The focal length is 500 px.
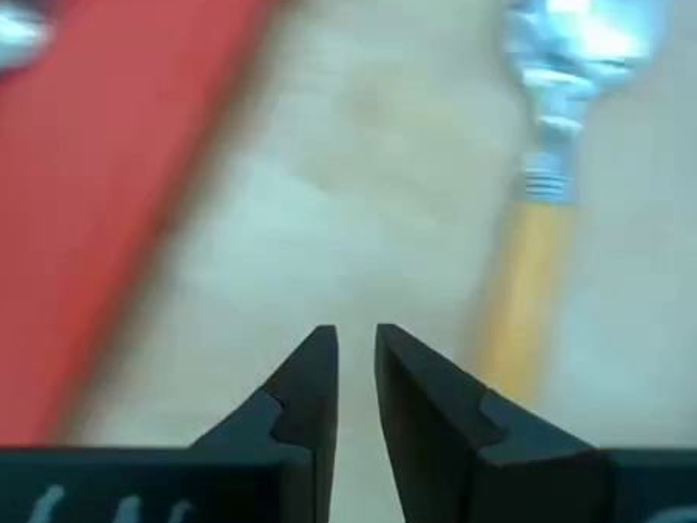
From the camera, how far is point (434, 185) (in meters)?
0.16

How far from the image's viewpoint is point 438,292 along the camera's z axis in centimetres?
15.4

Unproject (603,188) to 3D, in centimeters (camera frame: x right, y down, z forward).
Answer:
(7.7, -2.2, 15.7)

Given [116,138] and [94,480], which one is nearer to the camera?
[94,480]

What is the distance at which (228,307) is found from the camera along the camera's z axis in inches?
6.00

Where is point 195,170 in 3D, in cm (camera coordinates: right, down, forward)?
(-4.9, -2.9, 15.4)

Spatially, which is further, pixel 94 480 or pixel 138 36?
pixel 138 36

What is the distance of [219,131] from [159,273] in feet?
0.16

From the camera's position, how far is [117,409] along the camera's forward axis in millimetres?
149

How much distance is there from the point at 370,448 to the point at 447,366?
78 mm

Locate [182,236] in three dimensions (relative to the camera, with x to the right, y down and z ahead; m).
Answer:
(-0.052, -0.008, 0.153)

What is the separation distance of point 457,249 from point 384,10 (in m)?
0.08

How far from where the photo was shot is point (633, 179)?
0.16 meters

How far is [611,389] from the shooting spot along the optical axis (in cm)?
15.3

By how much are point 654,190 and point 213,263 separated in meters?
0.14

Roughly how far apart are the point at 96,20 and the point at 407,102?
106 millimetres

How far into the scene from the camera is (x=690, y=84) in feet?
0.52

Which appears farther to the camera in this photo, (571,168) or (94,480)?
(571,168)

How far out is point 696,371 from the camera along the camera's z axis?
154 millimetres

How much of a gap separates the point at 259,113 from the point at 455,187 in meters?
0.07

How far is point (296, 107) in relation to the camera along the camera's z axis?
15.7 cm
